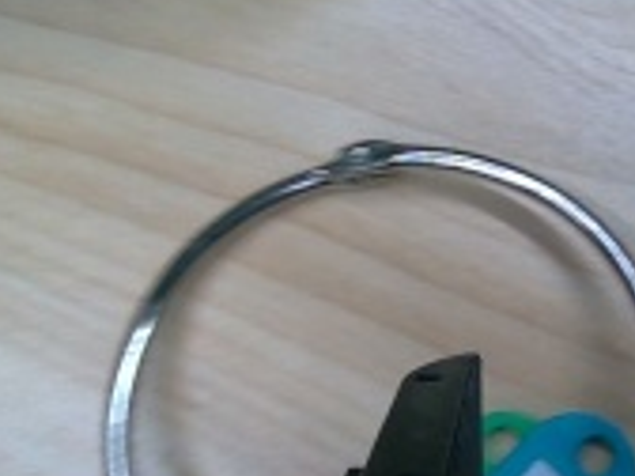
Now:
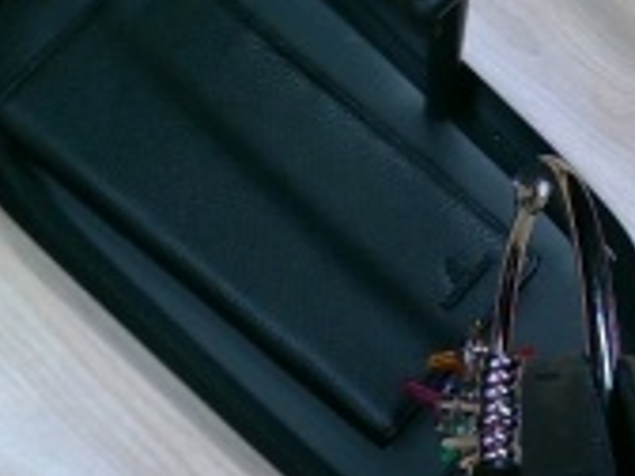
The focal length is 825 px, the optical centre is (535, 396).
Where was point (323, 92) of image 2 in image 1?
out of view
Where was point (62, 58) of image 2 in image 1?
out of view
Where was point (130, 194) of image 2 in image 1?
out of view
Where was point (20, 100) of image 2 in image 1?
out of view
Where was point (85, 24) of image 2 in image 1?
out of view
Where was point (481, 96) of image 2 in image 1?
out of view
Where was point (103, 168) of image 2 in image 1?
out of view
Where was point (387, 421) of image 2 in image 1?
out of view
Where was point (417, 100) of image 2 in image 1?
out of view
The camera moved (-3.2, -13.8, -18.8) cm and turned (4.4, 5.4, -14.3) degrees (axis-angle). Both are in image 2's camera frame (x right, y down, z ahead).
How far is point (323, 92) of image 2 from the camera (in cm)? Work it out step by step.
In image 1: out of view, so can't triangulate
Depth ≈ 30.9 cm
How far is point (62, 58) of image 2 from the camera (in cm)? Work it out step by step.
In image 1: out of view, so can't triangulate
Depth ≈ 29.4 cm
